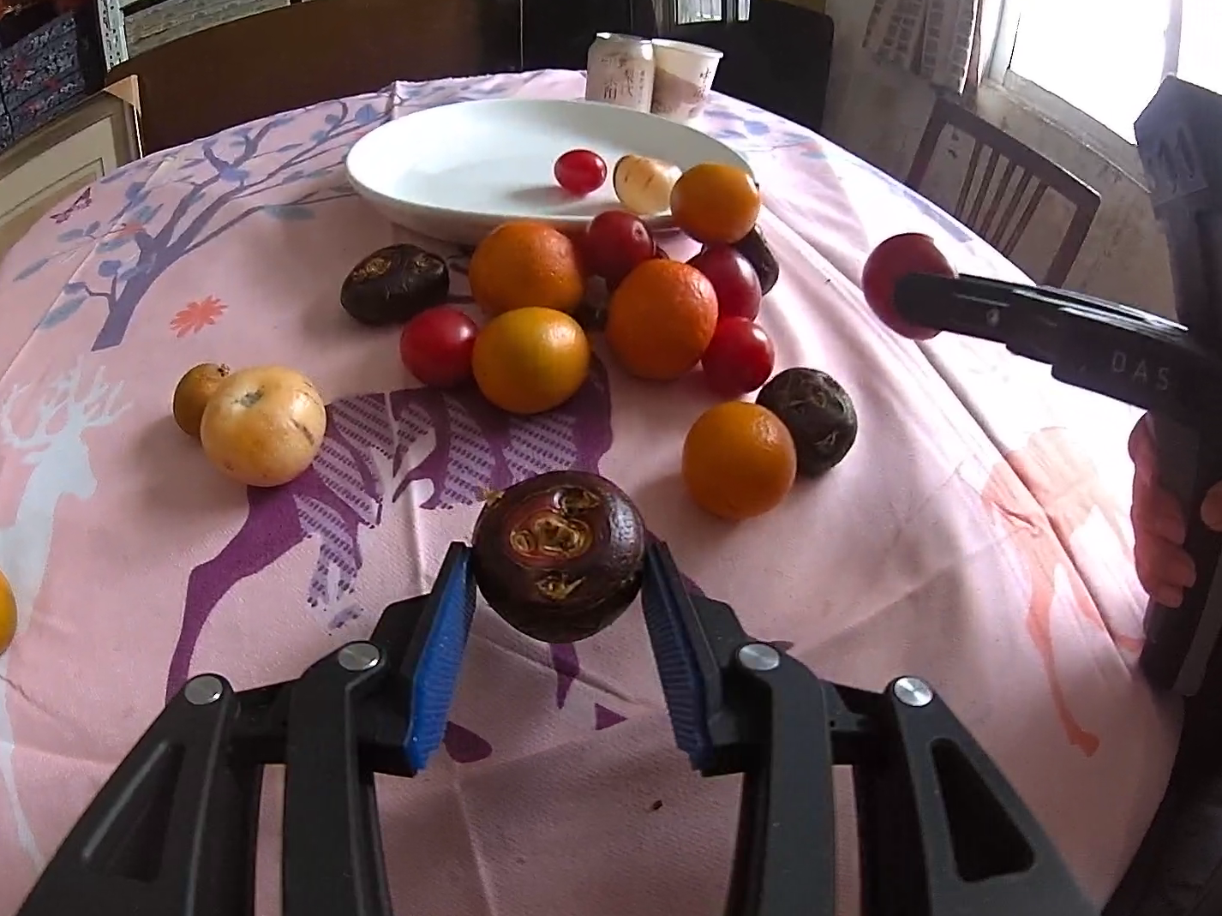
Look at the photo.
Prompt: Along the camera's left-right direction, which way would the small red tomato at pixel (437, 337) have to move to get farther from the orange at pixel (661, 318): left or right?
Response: left

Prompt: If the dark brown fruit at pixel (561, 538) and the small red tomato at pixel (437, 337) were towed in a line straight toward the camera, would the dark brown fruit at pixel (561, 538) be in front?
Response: yes

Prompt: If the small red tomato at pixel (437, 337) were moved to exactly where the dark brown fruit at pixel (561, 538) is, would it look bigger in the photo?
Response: yes

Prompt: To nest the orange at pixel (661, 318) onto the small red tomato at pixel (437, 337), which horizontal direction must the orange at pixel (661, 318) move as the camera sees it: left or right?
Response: left

